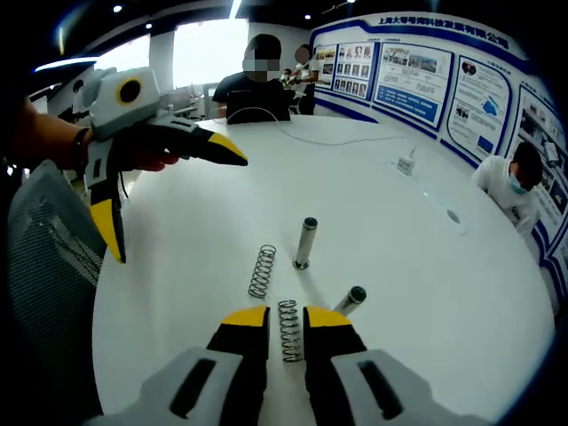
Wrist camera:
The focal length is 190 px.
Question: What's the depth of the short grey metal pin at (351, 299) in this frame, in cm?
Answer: The camera is 10.1 centimeters from the short grey metal pin at (351, 299).

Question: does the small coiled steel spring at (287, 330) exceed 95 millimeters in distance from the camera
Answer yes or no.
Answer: Yes

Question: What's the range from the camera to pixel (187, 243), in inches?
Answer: I'd say 7.4 inches.

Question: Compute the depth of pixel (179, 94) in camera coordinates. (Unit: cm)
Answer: 282.8 centimeters.

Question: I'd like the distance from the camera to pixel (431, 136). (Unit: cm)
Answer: It's 154.8 centimeters away.

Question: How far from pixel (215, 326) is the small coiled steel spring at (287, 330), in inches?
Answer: Estimated: 2.4 inches.

